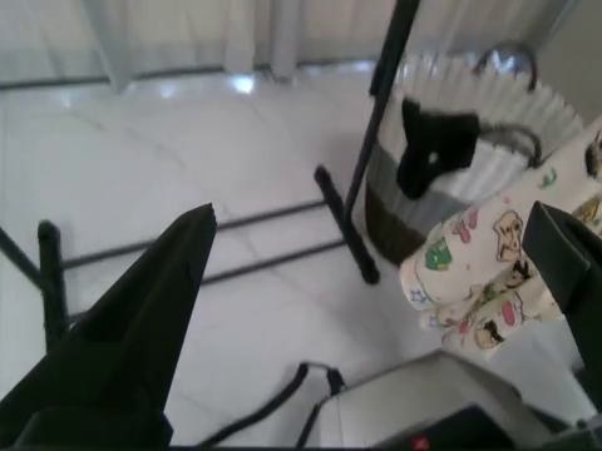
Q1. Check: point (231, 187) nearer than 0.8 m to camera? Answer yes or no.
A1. No.

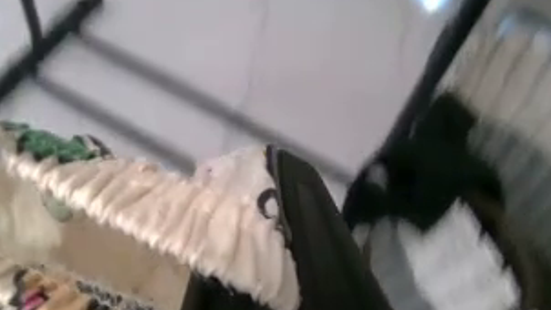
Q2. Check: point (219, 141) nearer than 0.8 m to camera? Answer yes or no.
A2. No.

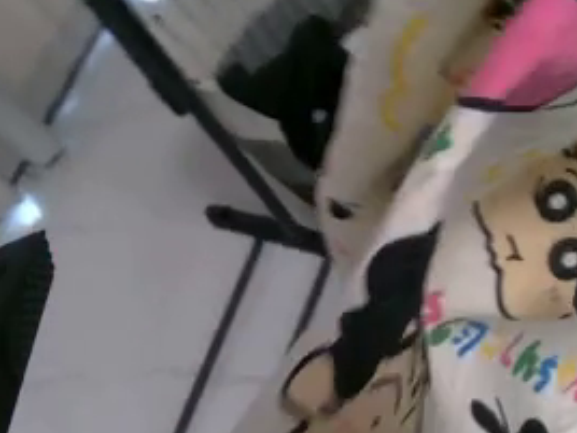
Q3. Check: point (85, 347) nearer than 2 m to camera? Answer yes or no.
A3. Yes.

